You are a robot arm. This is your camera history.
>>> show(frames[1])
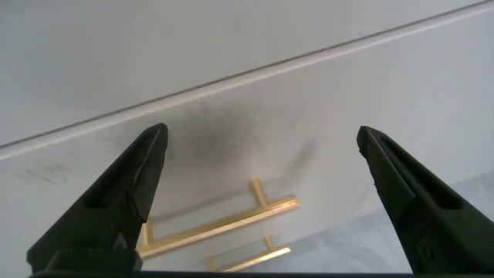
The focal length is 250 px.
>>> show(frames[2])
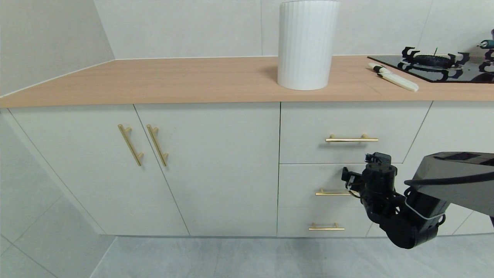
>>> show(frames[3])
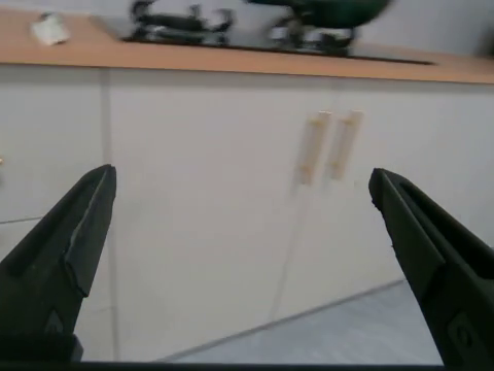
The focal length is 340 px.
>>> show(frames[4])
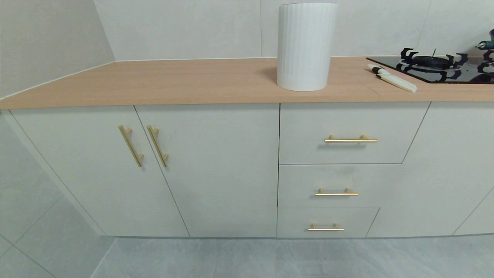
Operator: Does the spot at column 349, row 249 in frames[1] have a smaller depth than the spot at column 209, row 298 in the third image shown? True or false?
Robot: True.
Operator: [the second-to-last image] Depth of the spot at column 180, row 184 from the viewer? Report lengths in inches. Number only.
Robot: 21.4
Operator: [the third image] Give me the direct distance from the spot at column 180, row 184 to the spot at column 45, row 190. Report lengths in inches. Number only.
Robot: 7.8
